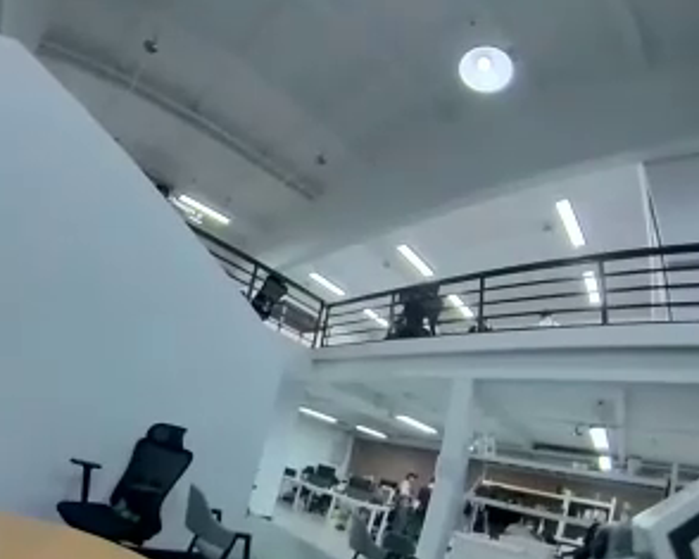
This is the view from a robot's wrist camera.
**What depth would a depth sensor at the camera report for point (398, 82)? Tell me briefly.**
Roughly 5.01 meters from the viewpoint.

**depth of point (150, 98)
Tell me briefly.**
Somewhere near 4.91 meters.

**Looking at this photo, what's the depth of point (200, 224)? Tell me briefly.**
Somewhere near 7.33 meters.

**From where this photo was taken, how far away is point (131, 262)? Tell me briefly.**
It's about 2.20 meters away.

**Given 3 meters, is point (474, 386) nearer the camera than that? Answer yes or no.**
No

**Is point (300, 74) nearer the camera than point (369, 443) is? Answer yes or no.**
Yes

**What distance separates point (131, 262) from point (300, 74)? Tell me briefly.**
~3.91 meters

